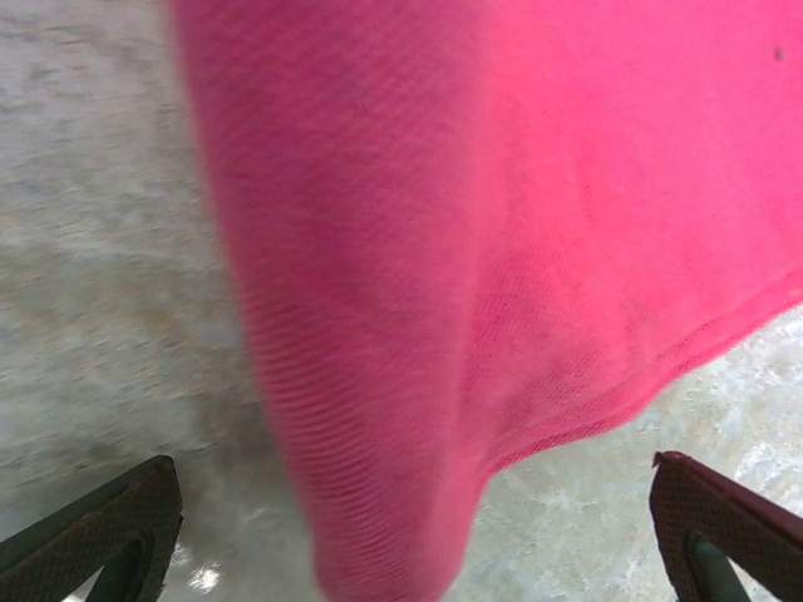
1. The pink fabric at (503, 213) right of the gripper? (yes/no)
Yes.
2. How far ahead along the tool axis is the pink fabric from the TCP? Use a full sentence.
The approach-axis offset between the TCP and the pink fabric is 44 millimeters.
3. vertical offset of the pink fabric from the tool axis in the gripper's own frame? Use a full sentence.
From the hand camera's perspective, the pink fabric is offset from the gripper centerline by 41 millimeters up.
